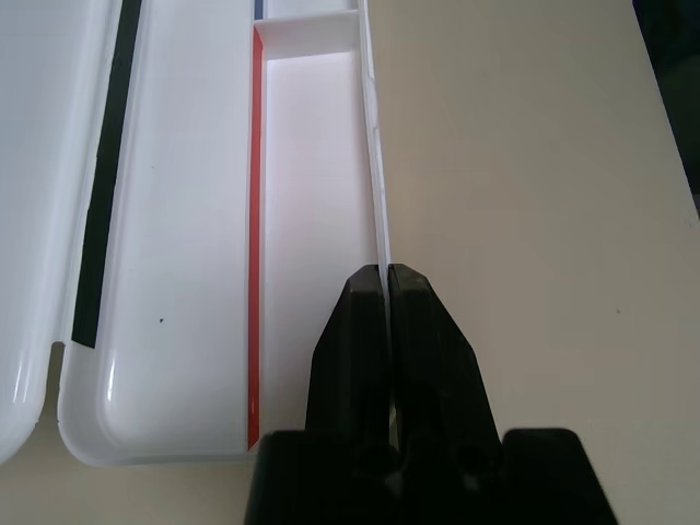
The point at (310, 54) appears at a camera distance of 16 cm.
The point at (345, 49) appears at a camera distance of 16 cm.
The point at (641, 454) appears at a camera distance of 12 cm.
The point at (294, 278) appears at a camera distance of 14 cm.
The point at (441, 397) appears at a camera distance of 7 cm.
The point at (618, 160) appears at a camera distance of 15 cm.
